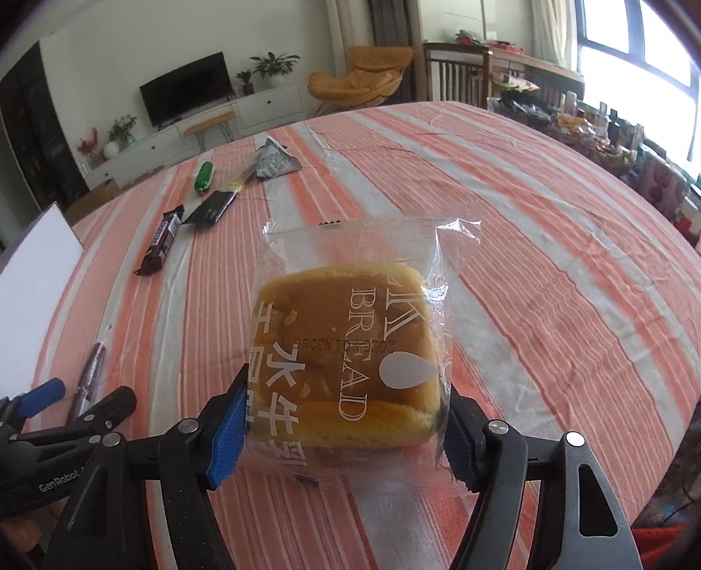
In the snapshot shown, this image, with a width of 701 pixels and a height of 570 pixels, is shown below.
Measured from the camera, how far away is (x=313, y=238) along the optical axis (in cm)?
11.9

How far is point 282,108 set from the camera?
7.292 ft

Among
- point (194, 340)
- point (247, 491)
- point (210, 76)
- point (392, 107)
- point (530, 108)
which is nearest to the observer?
point (247, 491)

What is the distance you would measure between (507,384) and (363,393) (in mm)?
92

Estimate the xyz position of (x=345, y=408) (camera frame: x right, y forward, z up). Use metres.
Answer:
(-0.001, 0.079, -0.037)

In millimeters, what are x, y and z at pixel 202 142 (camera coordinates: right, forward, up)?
(-1324, 2103, 1308)

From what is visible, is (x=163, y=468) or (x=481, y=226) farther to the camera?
(x=481, y=226)

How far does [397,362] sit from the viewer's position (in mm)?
82

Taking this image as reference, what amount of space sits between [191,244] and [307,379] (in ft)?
0.74

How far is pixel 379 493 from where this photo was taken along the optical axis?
3.89 inches

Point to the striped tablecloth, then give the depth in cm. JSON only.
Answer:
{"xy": [551, 247], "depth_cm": 19.0}

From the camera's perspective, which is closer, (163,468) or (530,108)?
(163,468)

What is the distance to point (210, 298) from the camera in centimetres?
19.2

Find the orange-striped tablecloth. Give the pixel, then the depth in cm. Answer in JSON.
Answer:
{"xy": [551, 275], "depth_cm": 17.1}

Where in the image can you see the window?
(639, 58)

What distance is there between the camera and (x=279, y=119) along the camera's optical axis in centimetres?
227.4

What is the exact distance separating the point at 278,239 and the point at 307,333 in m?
0.05

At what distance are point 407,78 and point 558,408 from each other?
2.62 metres

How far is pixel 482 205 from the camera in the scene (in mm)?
235

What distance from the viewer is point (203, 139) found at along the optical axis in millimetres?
2092
